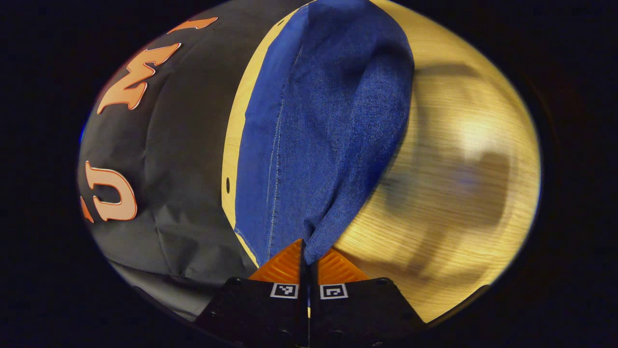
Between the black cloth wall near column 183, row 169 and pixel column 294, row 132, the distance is 24.4 inches.
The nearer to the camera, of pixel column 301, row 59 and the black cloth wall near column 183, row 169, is pixel column 301, row 59.
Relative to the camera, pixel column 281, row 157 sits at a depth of 7.1 inches.
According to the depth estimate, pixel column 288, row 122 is 6.7 inches from the camera.
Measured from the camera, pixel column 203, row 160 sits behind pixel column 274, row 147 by 14.4 inches.
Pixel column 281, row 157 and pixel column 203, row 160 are 23.0 inches apart.
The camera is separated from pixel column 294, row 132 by 6.3 inches.
